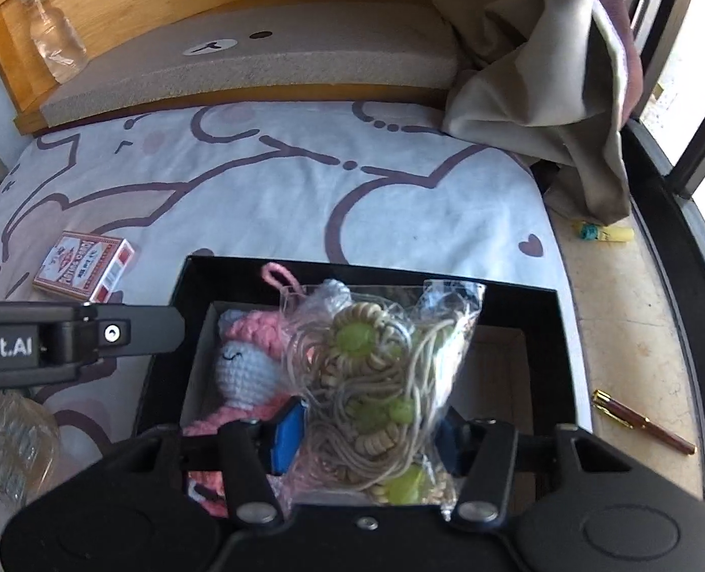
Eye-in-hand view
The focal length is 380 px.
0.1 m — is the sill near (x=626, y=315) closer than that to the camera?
No.
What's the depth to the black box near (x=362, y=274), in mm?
190 mm.
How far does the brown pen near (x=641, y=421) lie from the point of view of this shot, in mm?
239 mm.
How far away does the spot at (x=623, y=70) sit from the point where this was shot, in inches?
8.5 in.
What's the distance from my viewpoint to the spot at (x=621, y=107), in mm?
238 mm.
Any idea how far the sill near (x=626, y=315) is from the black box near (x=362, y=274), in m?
0.294 m.
